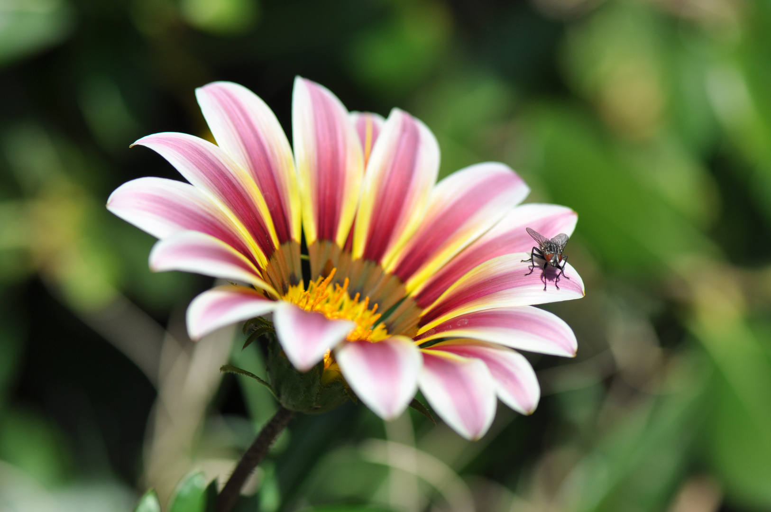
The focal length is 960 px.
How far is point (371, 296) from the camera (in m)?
0.16
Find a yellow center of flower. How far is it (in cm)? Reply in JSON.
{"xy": [339, 307], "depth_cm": 16.2}
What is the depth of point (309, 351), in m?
0.11
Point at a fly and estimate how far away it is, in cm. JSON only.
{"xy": [548, 253], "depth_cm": 13.6}
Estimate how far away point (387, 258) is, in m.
0.16
